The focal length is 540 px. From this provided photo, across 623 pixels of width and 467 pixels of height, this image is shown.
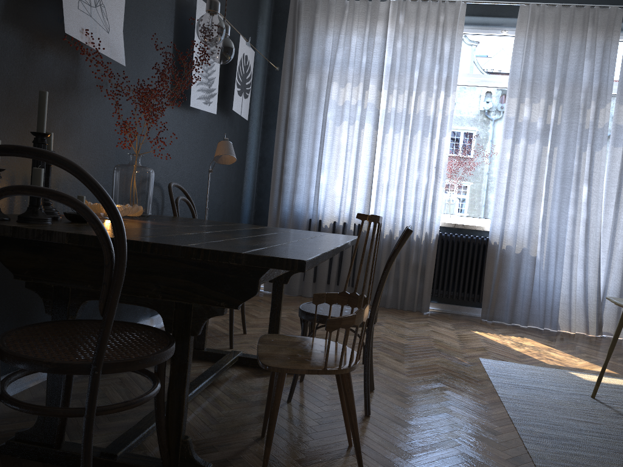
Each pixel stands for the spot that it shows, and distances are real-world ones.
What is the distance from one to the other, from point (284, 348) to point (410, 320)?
286 cm

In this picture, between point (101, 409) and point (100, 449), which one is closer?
point (101, 409)

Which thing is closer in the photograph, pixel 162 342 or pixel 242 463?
pixel 162 342

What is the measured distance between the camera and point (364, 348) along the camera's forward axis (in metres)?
2.33

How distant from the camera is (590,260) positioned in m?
4.58

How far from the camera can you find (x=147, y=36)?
115 inches

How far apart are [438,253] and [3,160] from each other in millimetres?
3722

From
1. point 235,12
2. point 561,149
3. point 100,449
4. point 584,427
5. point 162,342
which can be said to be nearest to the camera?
point 162,342

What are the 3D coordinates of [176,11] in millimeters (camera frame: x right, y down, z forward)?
(-807, -1383, 3230)

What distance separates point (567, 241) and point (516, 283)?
1.84 ft

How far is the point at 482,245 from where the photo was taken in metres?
4.83

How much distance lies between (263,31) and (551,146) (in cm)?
278

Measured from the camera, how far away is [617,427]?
7.97 ft

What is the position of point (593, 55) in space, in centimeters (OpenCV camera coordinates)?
(237, -157, 453)

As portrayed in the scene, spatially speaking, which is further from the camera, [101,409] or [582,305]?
[582,305]

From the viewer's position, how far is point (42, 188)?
3.73 ft

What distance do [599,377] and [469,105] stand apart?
3.08m

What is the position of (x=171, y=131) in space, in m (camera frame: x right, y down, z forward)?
(-0.87, -0.69, 3.35)

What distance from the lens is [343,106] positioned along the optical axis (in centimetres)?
497

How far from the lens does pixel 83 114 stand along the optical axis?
2434 mm

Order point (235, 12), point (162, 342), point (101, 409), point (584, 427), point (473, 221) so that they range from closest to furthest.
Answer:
point (101, 409), point (162, 342), point (584, 427), point (235, 12), point (473, 221)

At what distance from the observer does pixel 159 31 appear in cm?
305

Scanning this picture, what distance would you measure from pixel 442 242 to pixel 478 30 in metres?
2.02
